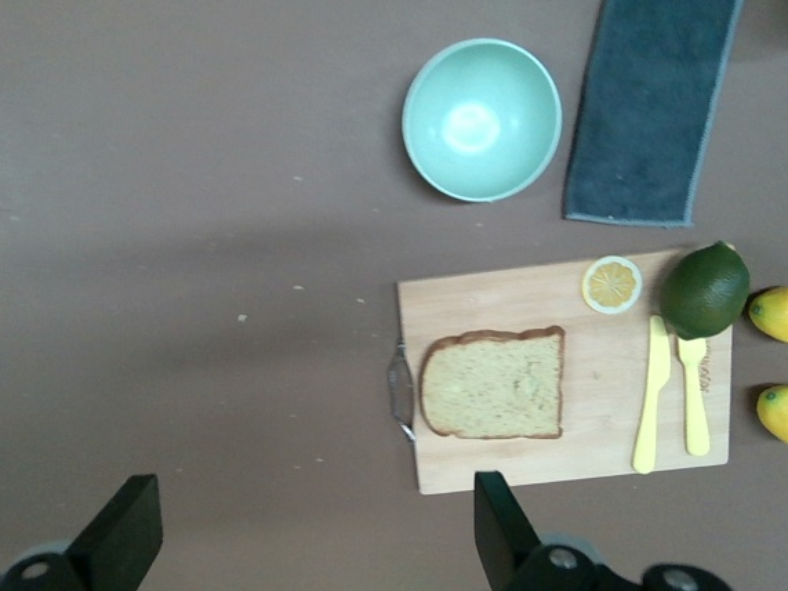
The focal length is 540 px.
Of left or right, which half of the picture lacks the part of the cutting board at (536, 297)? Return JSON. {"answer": "left"}
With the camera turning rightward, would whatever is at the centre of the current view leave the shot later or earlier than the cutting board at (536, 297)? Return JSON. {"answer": "earlier"}
